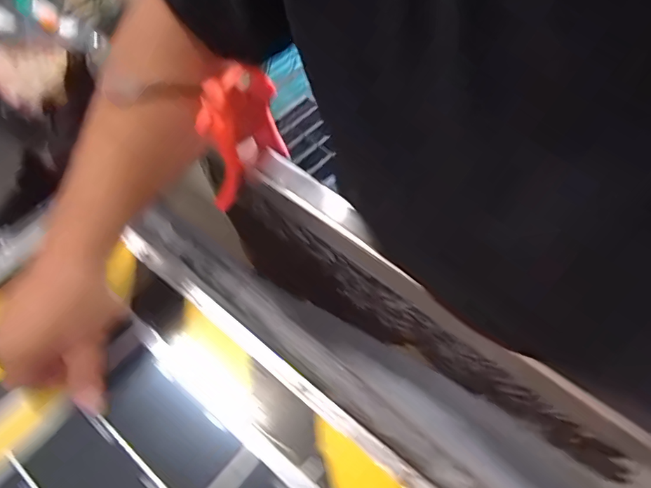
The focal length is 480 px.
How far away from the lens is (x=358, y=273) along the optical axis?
45.6 cm

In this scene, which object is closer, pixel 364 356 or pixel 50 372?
pixel 50 372

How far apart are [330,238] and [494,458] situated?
307 millimetres

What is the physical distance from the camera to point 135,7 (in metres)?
0.353

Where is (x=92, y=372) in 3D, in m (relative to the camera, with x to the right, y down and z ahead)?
(-0.172, 0.095, 0.351)

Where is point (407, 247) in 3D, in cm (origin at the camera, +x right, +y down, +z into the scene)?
(5.9, 0.3, 34.5)

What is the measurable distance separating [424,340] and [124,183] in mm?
303

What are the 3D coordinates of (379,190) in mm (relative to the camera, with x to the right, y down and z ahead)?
(39, -39, 342)

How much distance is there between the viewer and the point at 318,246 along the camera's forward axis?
1.546 feet

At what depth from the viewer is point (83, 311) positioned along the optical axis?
1.120 ft

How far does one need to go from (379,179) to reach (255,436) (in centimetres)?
21.9

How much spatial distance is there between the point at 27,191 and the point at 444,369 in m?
0.581

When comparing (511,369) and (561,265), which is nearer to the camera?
(561,265)

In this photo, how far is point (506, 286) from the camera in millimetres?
320

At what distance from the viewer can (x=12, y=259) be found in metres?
0.451

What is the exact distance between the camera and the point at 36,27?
485 millimetres

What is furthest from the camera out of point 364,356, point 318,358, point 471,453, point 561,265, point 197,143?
point 364,356

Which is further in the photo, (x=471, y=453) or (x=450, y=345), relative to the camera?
(x=471, y=453)

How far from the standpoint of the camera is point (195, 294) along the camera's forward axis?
0.434 m

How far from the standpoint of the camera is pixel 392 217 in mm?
345

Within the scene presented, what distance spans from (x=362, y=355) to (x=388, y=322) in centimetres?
12.7

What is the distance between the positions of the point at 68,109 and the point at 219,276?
0.791ft

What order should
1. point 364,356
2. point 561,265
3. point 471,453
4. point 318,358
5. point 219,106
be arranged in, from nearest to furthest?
point 561,265 < point 219,106 < point 318,358 < point 471,453 < point 364,356
